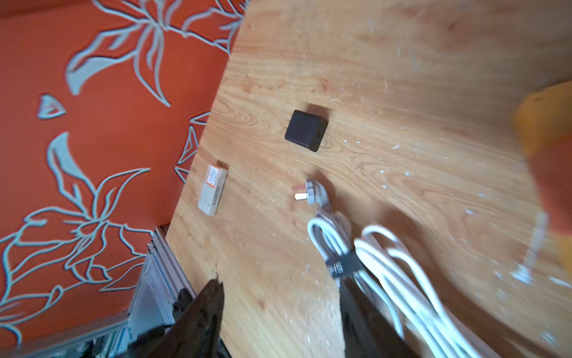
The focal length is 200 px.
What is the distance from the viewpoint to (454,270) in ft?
0.664

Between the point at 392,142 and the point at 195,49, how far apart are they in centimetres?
49.3

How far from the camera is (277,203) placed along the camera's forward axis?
0.346 metres

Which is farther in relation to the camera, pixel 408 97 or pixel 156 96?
pixel 156 96

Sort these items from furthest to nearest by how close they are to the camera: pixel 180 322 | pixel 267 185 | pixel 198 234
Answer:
1. pixel 198 234
2. pixel 267 185
3. pixel 180 322

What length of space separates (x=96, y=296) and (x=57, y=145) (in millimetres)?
413

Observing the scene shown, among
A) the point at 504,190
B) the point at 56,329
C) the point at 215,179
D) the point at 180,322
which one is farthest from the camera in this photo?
the point at 56,329

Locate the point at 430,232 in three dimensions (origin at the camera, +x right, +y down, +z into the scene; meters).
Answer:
(0.164, 0.058, 0.218)

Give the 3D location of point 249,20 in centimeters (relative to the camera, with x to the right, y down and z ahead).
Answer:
(-7.1, -33.5, 46.5)

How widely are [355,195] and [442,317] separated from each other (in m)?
0.138

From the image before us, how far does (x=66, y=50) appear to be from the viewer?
35.0 centimetres

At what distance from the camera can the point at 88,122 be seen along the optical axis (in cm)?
40.4

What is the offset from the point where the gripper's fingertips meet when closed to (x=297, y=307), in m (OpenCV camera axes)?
(0.025, 0.131, 0.201)

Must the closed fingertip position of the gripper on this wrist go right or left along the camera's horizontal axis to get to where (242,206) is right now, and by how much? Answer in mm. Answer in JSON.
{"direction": "left", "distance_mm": 76}

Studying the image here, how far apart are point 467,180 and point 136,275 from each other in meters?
0.806

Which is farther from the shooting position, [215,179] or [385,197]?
[215,179]

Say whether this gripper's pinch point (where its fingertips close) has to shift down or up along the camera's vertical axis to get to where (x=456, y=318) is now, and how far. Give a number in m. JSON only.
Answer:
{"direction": "down", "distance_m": 0.069}

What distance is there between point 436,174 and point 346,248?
126mm

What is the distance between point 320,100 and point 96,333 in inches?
32.84

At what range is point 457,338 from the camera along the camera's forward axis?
0.173 meters

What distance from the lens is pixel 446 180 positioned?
216mm

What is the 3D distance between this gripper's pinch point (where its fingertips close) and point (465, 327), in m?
0.195

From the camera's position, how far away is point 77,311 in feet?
1.752

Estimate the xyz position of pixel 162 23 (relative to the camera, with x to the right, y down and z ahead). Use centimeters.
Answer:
(-25.4, -30.5, 43.1)

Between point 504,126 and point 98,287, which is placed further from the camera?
point 98,287

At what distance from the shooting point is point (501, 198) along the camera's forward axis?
189 millimetres

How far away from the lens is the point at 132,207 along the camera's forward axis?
53.1cm
